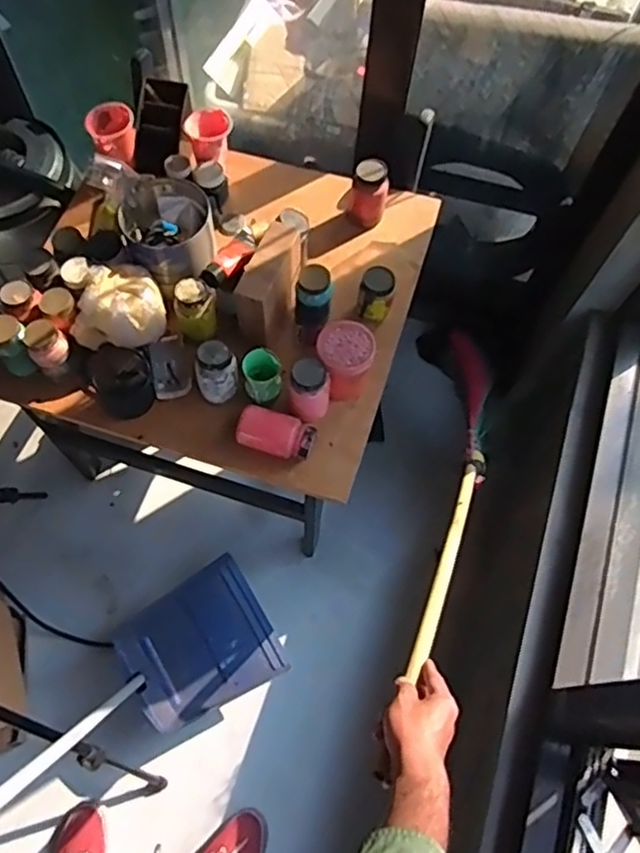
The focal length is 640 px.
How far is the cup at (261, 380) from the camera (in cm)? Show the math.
Endpoints: (261, 347), (261, 406)
Actual size ≈ 9.5 cm
Apparent size = 406 - 347 = 59 px
Distance from the camera = focal length × actual size / apparent size = 640 × 9.5 / 59 = 103.1 cm
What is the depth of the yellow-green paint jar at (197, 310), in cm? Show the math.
Endpoints: (193, 278), (196, 343)
Actual size ≈ 10.8 cm
Apparent size = √((196 - 193)² + (343 - 278)²) = 65 px
Distance from the camera = focal length × actual size / apparent size = 640 × 10.8 / 65 = 106.3 cm
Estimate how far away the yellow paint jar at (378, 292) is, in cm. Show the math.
Endpoints: (382, 265), (369, 326)
Actual size ≈ 10.5 cm
Apparent size = √((382 - 369)² + (326 - 265)²) = 62 px
Distance from the camera = focal length × actual size / apparent size = 640 × 10.5 / 62 = 108.4 cm
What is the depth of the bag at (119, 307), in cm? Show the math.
Endpoints: (71, 327), (166, 327)
Actual size ≈ 16.0 cm
Apparent size = 166 - 71 = 95 px
Distance from the camera = focal length × actual size / apparent size = 640 × 16.0 / 95 = 107.8 cm
